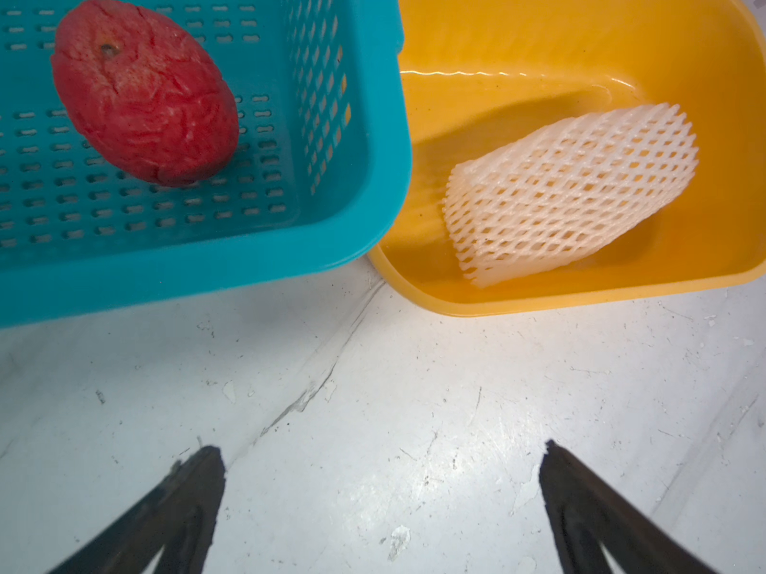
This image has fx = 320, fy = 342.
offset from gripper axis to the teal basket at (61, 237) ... left by 0.174 metres, up by 0.030 metres
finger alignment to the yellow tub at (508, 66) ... right by 0.082 metres, up by 0.112 metres
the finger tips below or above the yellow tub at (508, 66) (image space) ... below
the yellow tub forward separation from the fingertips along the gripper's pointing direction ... 0.193 metres
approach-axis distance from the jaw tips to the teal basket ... 0.102 metres
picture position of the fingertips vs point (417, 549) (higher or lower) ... higher
